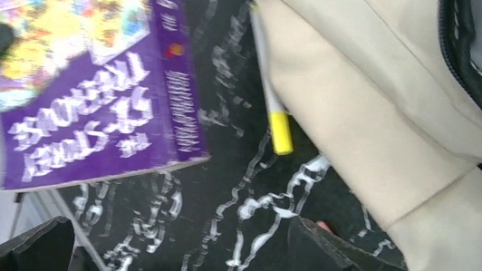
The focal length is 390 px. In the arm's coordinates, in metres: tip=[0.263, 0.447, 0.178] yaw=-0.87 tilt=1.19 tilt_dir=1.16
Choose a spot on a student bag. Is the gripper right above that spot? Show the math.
Student bag: at (358, 94)
Spot straight below the gripper: (361, 223)
Gap right in the picture ≈ 0.014 m
Gap up in the picture ≈ 0.077 m
Picture right, in the arm's axes = (cos(yaw), sin(yaw)) = (cos(-0.87), sin(-0.87)) = (0.645, -0.764)
Picture up, in the arm's axes = (-sin(yaw), cos(yaw)) = (0.764, 0.645)
Move = gap right × picture right + gap up × picture up = 0.014 × (0.645, -0.764) + 0.077 × (0.764, 0.645) = (0.068, 0.039) m
Target = tip + move = (0.263, 0.447) + (0.068, 0.039) = (0.331, 0.486) m
Distance to move = √(0.068² + 0.039²) = 0.078 m
Lined up (within 0.02 m)? 0.078 ≥ 0.02, so no
